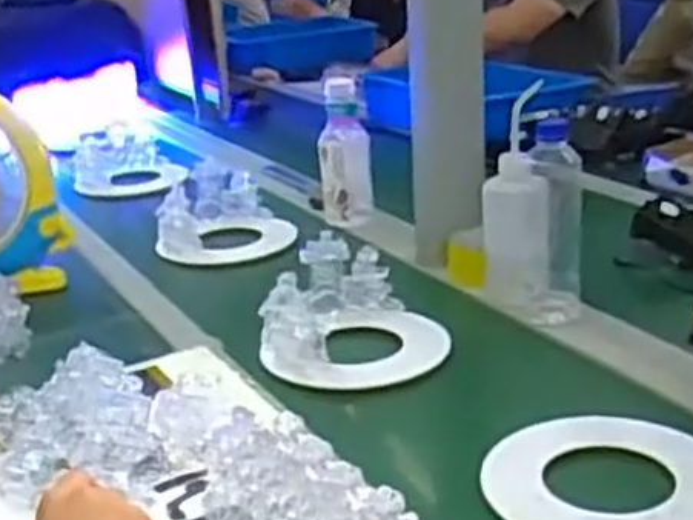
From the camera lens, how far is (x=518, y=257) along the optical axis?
3.870 feet

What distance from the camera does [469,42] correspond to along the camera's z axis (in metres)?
1.241

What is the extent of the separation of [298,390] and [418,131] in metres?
0.382

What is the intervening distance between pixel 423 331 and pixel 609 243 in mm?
359

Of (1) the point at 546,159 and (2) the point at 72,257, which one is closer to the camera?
(1) the point at 546,159

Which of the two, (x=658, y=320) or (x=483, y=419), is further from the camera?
(x=658, y=320)

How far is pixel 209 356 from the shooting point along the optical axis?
1099 millimetres

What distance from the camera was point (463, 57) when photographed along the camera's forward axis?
1.242 m

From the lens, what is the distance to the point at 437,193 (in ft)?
4.202

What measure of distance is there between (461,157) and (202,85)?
0.955 meters

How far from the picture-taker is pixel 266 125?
2.312 meters

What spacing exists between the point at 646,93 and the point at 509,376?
55.51 inches

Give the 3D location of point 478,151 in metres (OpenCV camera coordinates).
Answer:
(0.158, -0.130, 1.271)

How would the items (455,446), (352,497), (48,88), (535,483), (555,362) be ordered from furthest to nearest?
1. (48,88)
2. (555,362)
3. (455,446)
4. (535,483)
5. (352,497)

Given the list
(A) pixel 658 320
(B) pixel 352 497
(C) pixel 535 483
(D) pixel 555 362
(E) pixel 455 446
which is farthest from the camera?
(A) pixel 658 320

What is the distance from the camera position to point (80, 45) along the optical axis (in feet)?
7.777

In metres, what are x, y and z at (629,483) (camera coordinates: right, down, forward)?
(0.221, 0.175, 0.829)

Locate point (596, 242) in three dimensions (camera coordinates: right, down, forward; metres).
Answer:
(0.321, -0.023, 1.360)

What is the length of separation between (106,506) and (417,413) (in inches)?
19.69

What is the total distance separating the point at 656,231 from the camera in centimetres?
132.0

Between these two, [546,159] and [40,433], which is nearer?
[40,433]

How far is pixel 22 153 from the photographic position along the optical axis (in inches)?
50.41

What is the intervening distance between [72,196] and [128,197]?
92 mm
